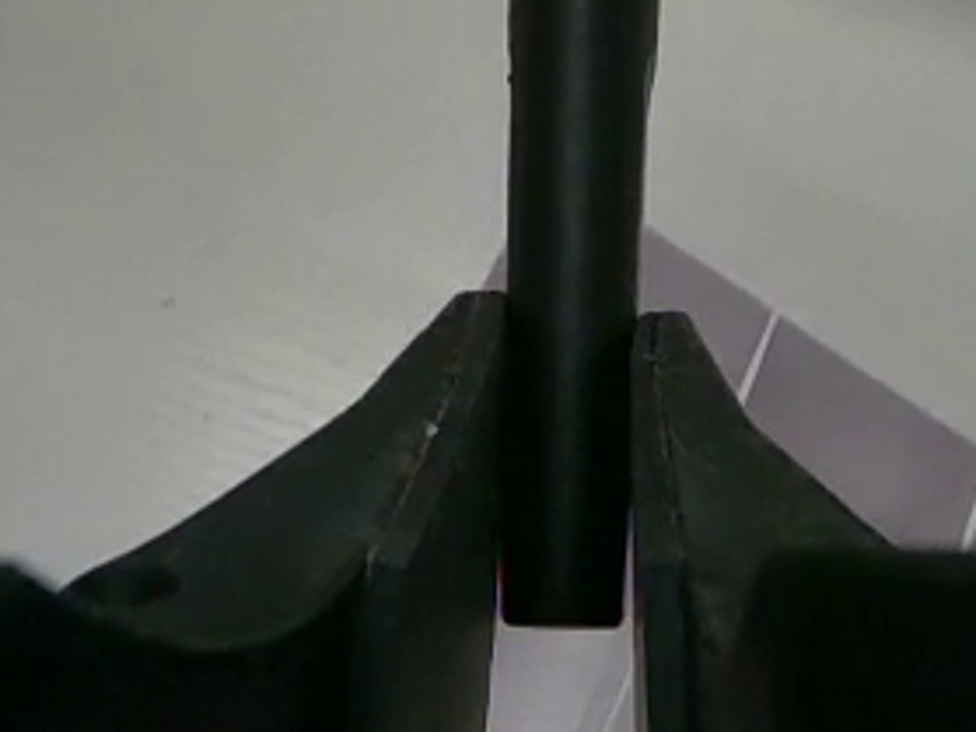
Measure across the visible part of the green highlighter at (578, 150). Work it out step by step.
Real size ~ 1.3 cm
Edges: (513, 149), (643, 151)
Size in pixels = sqrt((643 - 513)**2 + (151 - 149)**2) = 130 px
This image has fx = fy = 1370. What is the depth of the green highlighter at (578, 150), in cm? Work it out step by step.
Depth = focal length * real size / size in pixels = 1370 * 1.3 / 130 = 13.7 cm
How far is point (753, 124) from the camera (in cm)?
39.1
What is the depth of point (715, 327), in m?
0.257
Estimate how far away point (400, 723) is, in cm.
7.9
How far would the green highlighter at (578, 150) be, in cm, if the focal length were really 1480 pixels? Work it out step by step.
Depth = focal length * real size / size in pixels = 1480 * 1.3 / 130 = 14.8 cm
